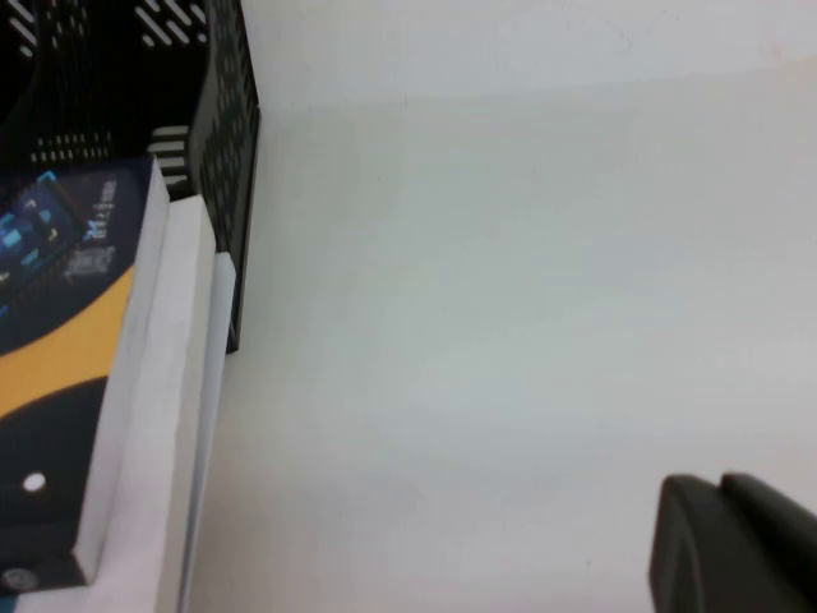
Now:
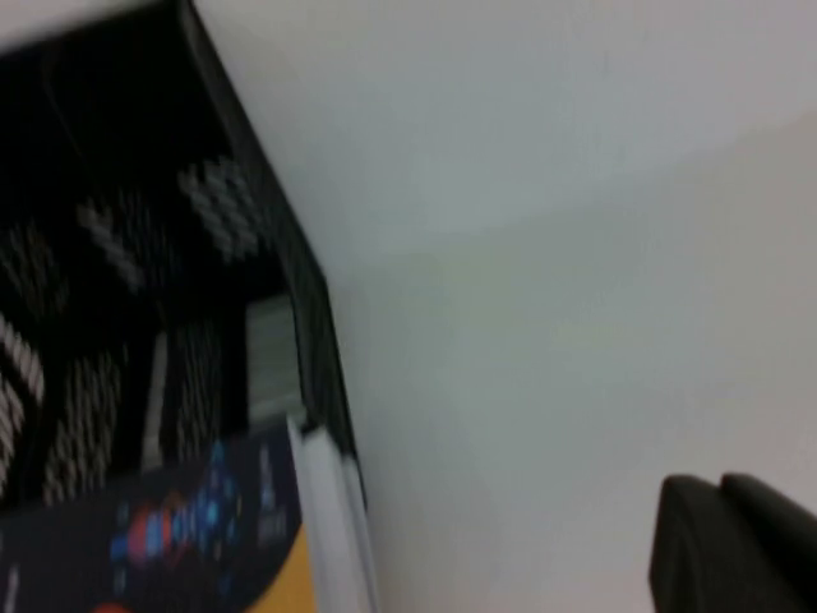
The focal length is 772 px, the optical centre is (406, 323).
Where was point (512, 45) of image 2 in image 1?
out of view
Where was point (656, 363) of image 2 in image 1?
[622, 263]
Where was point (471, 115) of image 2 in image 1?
out of view
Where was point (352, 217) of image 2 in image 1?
[309, 39]
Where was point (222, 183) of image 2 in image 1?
out of view
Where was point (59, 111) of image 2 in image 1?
out of view
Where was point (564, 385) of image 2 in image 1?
[511, 264]
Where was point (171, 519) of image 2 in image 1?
out of view
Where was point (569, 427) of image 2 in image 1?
[506, 306]
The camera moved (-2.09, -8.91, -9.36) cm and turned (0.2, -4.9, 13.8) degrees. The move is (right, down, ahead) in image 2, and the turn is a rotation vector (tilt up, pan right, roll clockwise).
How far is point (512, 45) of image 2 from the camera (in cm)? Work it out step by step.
Match in image 1: out of view, so can't triangulate
Depth ≈ 55.5 cm
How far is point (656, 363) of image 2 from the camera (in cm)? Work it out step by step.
Match in image 1: (622, 263)
Lens distortion: small
Without the rotation = (622, 263) rotated by (-0.2, 4.9, -13.8) degrees = (673, 205)
Disparity in y = 205 - 363 = -158 px
Pixels from centre = 205 - 323 = -118 px
Depth = (focal length × move down - pixels from centre × move ahead) / disparity = (772 × (-8.91) - (-118) × (-9.36)) / (-158) = (-6878.52 - 1104.48) / (-158) = -7983 / (-158) = 50.5 cm
